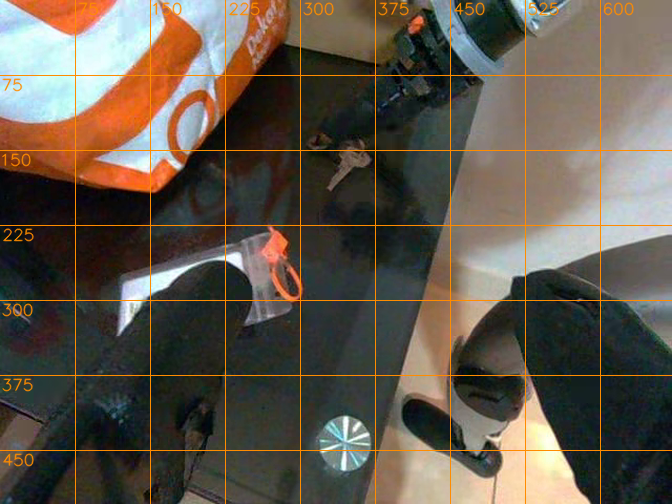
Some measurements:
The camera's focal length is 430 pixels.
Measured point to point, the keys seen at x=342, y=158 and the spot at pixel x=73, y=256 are 9 inches apart.
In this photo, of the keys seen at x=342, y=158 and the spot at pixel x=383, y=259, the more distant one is the keys seen at x=342, y=158.
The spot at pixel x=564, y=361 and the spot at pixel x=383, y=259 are 9 inches apart.
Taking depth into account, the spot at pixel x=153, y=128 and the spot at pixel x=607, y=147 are 24 inches apart.
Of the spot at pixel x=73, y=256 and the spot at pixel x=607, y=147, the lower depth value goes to the spot at pixel x=73, y=256.
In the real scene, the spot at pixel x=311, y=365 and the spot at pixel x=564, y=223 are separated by 26 inches, point to point.
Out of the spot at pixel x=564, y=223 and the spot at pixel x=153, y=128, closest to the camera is the spot at pixel x=153, y=128.
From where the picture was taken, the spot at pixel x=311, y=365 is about 10 inches away.
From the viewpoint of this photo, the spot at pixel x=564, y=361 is 3 inches away.
